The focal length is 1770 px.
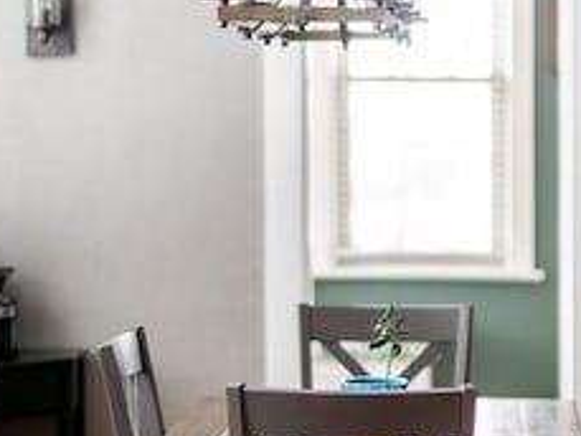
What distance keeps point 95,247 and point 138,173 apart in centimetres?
26

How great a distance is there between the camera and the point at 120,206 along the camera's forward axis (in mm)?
5320

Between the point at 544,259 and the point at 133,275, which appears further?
the point at 544,259

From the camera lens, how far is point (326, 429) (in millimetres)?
2939

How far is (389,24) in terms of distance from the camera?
354 cm

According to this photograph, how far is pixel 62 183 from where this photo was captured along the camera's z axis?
535cm

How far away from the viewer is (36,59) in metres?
5.32

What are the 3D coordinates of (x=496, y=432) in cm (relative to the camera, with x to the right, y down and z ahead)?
(45, 47, 388)

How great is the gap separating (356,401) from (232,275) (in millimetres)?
2395

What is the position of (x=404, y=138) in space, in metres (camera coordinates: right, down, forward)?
(0.44, -0.31, 6.82)

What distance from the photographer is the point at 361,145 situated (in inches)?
270

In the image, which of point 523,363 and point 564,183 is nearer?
point 564,183

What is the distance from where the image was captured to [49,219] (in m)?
5.36

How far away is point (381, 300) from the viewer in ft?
22.3

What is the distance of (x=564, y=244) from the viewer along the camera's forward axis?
525 centimetres

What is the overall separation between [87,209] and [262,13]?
202 centimetres

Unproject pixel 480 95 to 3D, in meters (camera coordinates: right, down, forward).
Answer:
(0.73, -0.47, 6.76)

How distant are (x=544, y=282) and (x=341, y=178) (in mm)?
878

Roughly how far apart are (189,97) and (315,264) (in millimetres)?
1711

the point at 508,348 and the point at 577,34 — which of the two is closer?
the point at 577,34

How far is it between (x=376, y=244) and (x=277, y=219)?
5.49 feet
